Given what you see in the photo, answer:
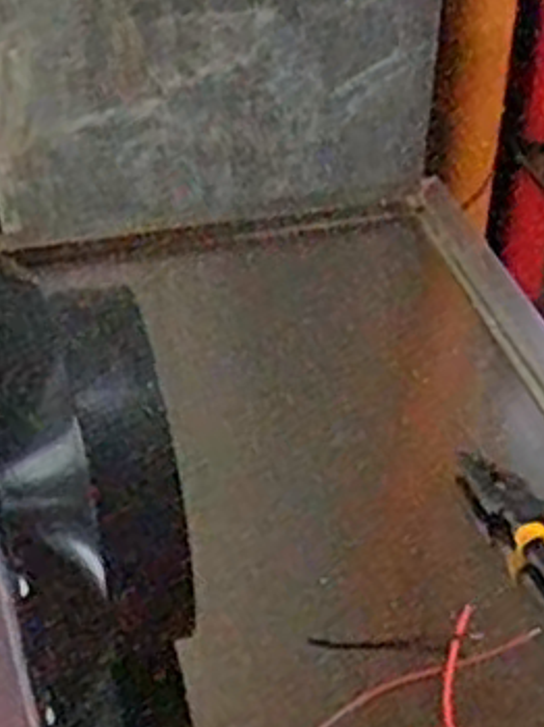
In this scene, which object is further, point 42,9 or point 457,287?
point 42,9

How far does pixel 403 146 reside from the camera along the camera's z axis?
49.07 inches

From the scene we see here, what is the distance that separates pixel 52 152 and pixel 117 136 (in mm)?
65

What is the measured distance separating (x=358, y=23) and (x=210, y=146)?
0.20 m

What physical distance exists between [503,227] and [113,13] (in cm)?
60.1

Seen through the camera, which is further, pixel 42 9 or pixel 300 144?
pixel 300 144

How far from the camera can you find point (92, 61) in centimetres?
112.0

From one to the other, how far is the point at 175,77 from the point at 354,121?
0.20 meters

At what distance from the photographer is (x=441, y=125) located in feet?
4.41

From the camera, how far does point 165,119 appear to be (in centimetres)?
117.4

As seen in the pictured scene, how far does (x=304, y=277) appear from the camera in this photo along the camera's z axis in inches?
30.72

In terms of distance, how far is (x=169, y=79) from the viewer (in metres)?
1.16

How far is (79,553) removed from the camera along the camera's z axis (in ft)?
1.44

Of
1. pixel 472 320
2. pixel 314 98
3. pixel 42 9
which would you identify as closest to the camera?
pixel 472 320

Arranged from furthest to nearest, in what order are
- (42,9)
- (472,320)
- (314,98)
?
1. (314,98)
2. (42,9)
3. (472,320)

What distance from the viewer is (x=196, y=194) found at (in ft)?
3.97

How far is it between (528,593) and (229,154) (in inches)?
28.34

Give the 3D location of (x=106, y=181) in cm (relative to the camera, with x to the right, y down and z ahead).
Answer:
(-16.3, -18.0, 117.5)

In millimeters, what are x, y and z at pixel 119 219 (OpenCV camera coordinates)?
(-154, -146, 1200)

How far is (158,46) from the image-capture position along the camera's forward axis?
113.7 centimetres

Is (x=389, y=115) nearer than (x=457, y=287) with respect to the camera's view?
No

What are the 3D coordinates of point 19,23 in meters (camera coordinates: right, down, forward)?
(-0.226, -0.306, 1.071)

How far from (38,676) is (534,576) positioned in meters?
0.26
